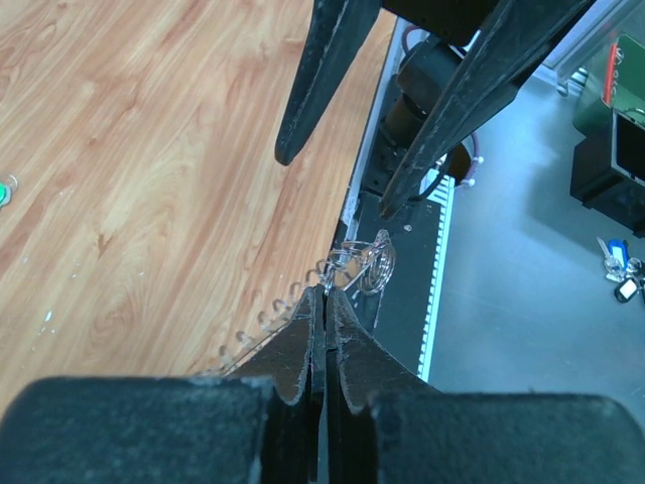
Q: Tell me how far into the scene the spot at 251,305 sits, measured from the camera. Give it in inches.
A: It's about 16.2 inches away.
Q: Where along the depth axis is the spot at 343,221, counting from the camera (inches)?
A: I'd estimate 19.0 inches.
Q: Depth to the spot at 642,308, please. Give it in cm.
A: Depth: 56.9 centimetres.
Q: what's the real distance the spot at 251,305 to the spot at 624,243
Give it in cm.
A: ~53.4 centimetres
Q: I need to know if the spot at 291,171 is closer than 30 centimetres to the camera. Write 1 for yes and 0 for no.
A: 0
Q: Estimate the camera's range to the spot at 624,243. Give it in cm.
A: It's roughly 60.6 centimetres from the lens.
